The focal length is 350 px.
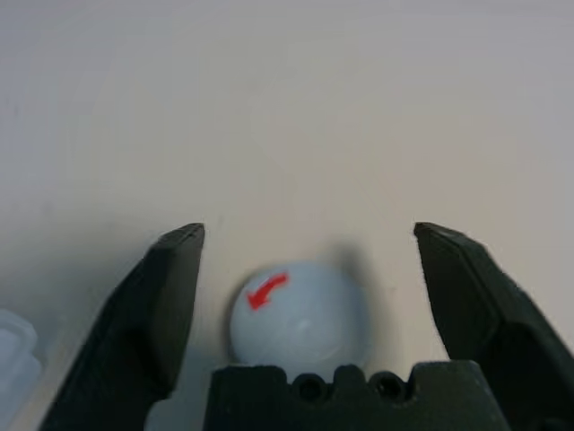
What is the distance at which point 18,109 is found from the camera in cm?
21.7

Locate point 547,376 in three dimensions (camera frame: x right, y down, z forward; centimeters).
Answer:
(5.1, 3.1, 6.7)

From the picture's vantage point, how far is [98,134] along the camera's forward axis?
0.206m

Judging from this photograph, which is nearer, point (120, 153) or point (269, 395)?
point (269, 395)

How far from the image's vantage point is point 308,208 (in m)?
0.179

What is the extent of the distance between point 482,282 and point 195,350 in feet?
0.340

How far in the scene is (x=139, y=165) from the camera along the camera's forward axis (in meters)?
0.192

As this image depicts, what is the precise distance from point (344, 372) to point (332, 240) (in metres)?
0.106

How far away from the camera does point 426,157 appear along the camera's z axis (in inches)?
8.16

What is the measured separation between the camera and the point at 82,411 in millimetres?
62

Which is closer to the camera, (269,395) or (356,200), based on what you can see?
(269,395)

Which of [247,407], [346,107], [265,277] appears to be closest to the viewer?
[247,407]

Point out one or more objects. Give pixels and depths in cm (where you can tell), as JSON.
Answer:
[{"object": "round grey cap", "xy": [301, 316], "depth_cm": 13.7}, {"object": "box", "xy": [13, 360]}]

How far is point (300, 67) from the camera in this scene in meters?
0.259

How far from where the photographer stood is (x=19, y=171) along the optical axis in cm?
18.5

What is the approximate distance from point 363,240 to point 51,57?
253mm

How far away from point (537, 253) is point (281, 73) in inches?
7.58

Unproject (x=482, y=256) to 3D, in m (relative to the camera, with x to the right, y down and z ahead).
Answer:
(0.054, 0.011, 0.094)
